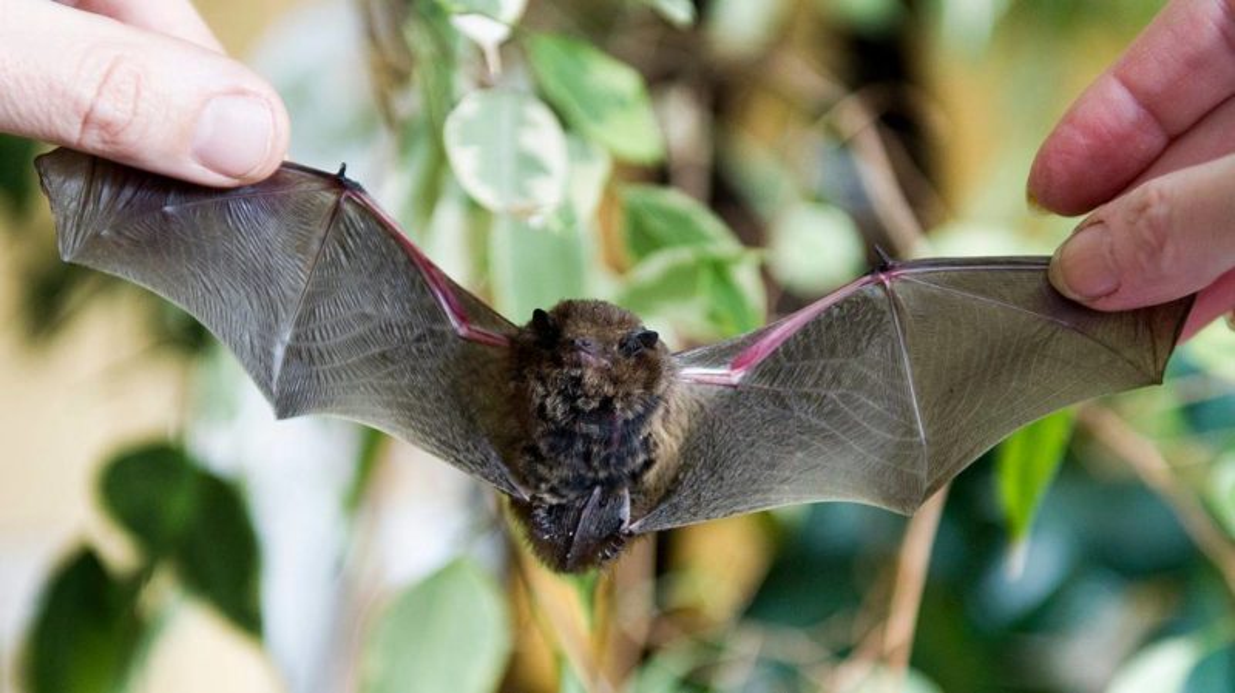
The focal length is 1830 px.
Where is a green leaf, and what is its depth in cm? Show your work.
Position in the image: (189, 527)
Opposite edges: (124, 454), (260, 633)
Size in pixels = √((260 − 124)² + (633 − 454)²) = 225 px
Real size ≈ 4.8 cm
Distance from the camera = focal length × real size / size in pixels = 1830 × 4.8 / 225 = 39.0 cm
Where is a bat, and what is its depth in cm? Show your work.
Position in the image: (601, 366)
Opposite edges: (60, 250), (1157, 381)
Size in pixels = √((1157 − 60)² + (381 − 250)²) = 1105 px
Real size ≈ 19.0 cm
Distance from the camera = focal length × real size / size in pixels = 1830 × 19.0 / 1105 = 31.5 cm
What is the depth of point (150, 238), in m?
0.300
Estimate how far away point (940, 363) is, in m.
0.322
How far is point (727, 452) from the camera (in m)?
0.322
